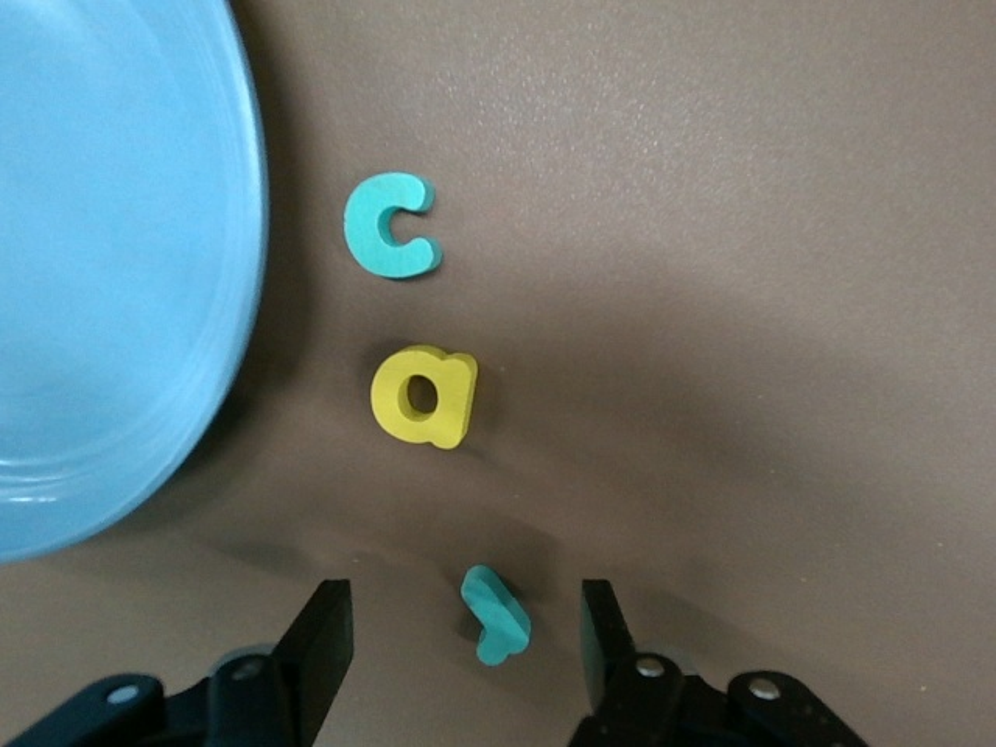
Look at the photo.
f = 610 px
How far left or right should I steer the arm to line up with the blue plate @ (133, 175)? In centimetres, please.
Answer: Left: 8.1 centimetres
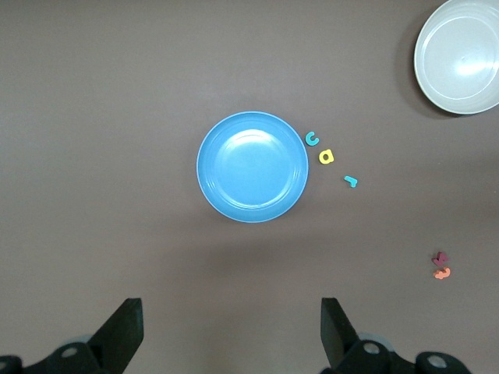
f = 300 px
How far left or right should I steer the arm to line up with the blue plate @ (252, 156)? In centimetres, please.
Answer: Right: 1.0 centimetres
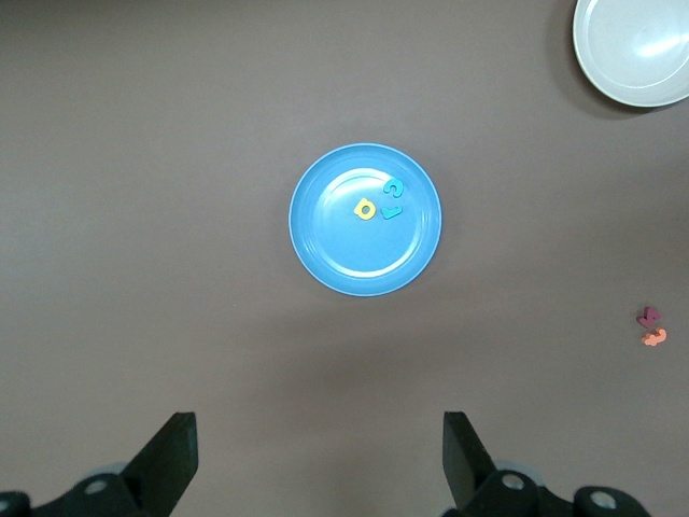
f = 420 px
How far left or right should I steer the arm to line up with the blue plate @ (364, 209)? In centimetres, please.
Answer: Right: 3.2 centimetres
